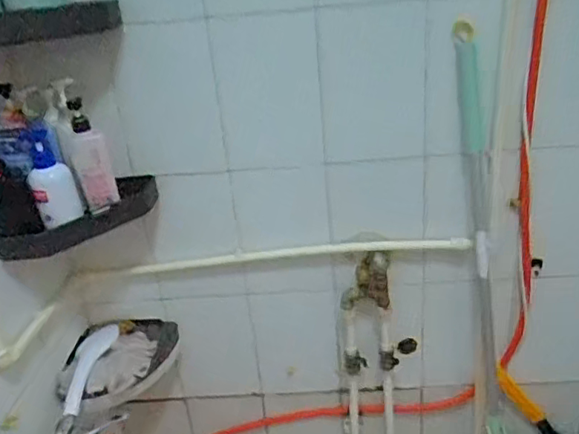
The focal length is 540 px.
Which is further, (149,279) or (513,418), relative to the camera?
(513,418)

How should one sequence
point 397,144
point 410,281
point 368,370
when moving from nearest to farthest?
1. point 397,144
2. point 410,281
3. point 368,370

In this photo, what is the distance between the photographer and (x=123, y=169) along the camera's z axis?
1.074 metres

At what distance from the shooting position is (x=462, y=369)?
127.8 centimetres

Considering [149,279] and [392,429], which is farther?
[392,429]

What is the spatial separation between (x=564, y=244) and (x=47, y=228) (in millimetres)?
1058

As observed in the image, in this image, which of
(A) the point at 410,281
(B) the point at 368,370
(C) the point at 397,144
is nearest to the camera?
(C) the point at 397,144

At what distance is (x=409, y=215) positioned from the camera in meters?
1.323

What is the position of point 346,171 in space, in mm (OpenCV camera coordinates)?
(120, -96, 1143)

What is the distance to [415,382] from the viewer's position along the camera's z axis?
1296 millimetres

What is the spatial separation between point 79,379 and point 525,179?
1.020 m

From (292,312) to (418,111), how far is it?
1.751 ft

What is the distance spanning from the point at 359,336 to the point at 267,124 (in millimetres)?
511

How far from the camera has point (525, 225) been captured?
1.167 metres

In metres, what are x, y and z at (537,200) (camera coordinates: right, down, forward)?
(0.527, -0.036, 1.157)

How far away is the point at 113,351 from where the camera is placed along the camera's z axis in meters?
1.133

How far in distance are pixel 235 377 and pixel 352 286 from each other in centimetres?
39.9

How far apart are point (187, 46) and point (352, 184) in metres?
0.450

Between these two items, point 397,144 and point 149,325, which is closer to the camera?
point 397,144

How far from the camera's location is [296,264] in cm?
116.0

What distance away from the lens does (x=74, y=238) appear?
3.118 ft

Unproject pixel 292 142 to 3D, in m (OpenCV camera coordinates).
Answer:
(0.007, -0.154, 1.121)

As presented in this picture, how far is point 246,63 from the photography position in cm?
105.4
